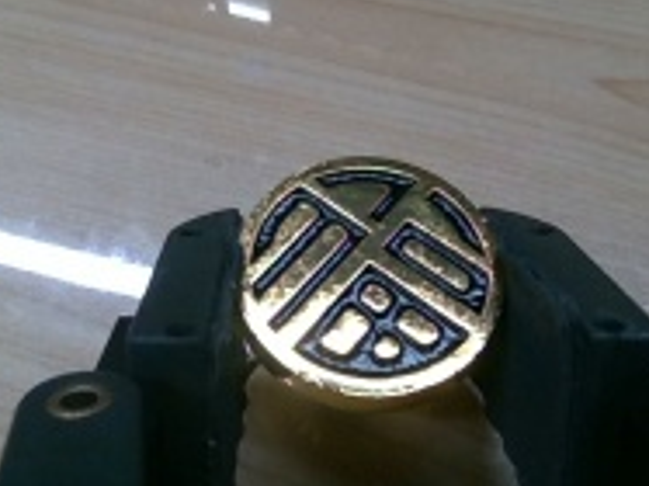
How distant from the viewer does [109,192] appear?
5.22 inches

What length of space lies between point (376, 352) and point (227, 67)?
0.09 metres

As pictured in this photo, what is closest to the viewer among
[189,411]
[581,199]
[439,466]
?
[189,411]

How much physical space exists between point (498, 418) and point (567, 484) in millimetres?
26

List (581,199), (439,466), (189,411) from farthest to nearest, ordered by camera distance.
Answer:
(581,199), (439,466), (189,411)

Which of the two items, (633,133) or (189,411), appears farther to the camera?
(633,133)

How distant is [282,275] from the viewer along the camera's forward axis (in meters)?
0.09

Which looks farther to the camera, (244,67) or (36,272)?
(244,67)

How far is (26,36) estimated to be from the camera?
15.0 cm

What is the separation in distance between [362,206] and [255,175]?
0.05m

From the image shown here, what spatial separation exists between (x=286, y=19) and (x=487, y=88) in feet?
0.14

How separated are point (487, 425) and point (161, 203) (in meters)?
0.07

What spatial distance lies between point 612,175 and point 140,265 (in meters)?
0.09

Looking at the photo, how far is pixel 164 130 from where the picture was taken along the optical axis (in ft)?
0.46

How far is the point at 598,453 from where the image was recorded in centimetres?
7.3

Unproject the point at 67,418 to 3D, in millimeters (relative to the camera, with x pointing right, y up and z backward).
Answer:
(-22, -15, -64)

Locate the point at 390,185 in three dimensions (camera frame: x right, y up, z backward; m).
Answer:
(0.008, 0.007, -0.091)

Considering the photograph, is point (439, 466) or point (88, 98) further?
point (88, 98)

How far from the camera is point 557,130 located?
14.3 centimetres

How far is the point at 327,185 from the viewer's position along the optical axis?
0.09 meters

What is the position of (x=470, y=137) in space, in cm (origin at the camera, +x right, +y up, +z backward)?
(2.7, 2.0, -14.1)

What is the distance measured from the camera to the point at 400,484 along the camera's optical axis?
11.0cm

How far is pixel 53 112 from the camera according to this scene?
141mm
